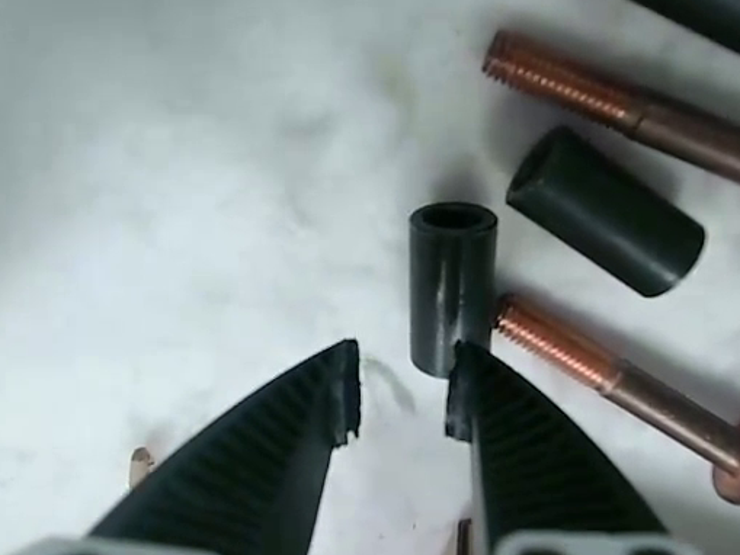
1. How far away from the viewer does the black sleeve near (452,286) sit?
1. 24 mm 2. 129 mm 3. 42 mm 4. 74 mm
2.
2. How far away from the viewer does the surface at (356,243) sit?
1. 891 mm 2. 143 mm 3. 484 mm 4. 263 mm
2.
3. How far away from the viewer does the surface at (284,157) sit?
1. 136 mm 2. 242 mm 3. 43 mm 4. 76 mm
1.
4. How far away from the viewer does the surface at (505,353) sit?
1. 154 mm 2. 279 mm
1.
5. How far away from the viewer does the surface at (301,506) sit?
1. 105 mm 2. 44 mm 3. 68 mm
1.
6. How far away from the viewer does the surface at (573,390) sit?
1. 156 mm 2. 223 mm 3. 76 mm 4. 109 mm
1.
